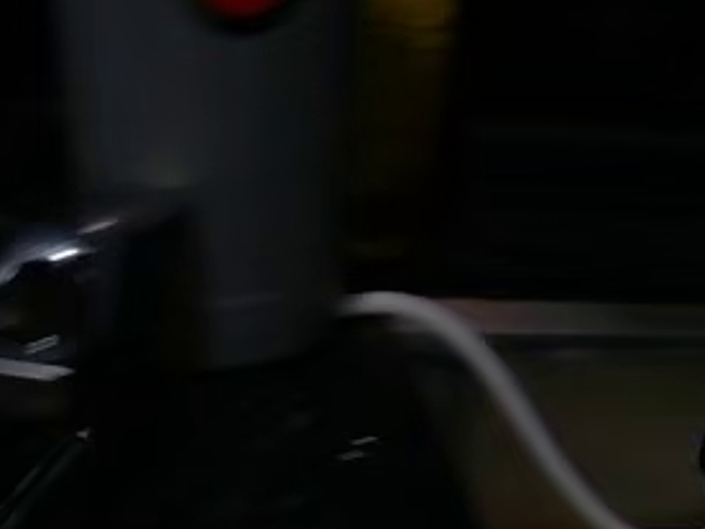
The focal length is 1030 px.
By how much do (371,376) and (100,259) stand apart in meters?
0.14

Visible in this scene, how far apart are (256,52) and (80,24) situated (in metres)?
0.06

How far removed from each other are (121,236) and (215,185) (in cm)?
4.5

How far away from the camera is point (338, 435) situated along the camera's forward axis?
1.206ft

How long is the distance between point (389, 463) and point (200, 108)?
0.14 meters

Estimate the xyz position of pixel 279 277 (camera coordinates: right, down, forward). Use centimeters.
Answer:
(-2.9, 0.6, 39.0)

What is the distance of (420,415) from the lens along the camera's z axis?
389 mm

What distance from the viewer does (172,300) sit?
0.37 metres

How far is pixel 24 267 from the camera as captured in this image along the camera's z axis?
30.5cm

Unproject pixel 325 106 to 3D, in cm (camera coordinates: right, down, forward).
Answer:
(-1.1, -5.7, 37.2)

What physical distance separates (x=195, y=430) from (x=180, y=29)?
0.14m

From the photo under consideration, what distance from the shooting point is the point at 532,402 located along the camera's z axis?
1.651 feet

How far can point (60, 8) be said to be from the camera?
356 mm

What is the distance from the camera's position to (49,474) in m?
0.09

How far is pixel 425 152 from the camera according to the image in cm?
51.7

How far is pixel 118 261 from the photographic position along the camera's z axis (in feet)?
1.06

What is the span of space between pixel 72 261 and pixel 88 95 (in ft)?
0.25

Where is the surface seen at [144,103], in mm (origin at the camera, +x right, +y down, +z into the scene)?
(-72, -54, 347)
